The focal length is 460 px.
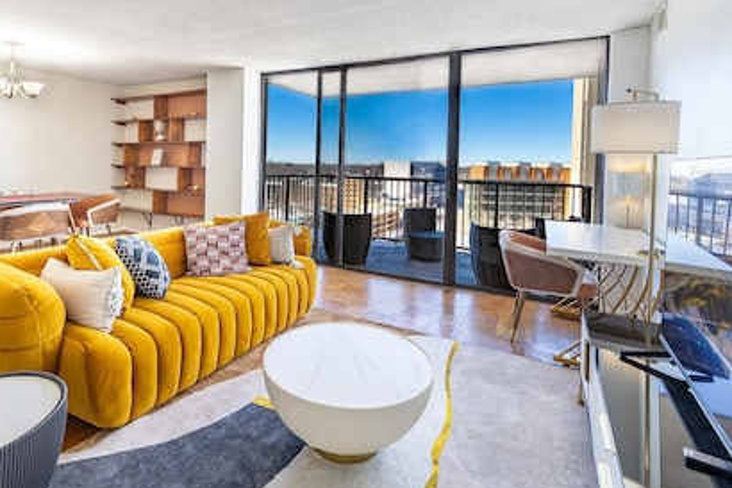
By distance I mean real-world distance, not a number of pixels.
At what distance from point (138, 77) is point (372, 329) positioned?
563 cm

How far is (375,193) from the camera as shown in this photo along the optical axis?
563 cm

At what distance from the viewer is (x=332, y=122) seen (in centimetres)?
532

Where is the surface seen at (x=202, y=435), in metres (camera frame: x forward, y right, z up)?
(1.92, -0.72, -0.83)

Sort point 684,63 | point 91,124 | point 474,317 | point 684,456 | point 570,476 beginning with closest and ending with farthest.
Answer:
1. point 684,456
2. point 570,476
3. point 684,63
4. point 474,317
5. point 91,124

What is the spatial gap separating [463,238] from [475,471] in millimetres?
3328

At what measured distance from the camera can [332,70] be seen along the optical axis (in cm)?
523

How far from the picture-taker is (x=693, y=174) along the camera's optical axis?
1884 millimetres

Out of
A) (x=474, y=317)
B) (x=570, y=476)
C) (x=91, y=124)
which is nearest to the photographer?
(x=570, y=476)

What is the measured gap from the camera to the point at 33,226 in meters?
4.21

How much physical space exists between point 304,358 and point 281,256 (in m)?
1.55

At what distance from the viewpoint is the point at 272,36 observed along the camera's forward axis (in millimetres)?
4160

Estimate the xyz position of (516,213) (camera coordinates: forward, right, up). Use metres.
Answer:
(5.00, 1.55, 0.32)

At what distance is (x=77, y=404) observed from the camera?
6.12 feet

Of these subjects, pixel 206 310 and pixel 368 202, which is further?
pixel 368 202

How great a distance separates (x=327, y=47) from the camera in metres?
4.49

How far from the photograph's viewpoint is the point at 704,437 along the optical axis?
1442 millimetres

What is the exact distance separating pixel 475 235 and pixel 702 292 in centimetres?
303

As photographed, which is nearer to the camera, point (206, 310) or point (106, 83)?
point (206, 310)

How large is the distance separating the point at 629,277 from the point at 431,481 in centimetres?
302

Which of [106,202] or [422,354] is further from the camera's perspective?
[106,202]

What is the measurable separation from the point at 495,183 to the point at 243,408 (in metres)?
3.66

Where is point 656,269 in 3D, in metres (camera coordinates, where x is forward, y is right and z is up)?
(3.08, 1.81, -0.16)
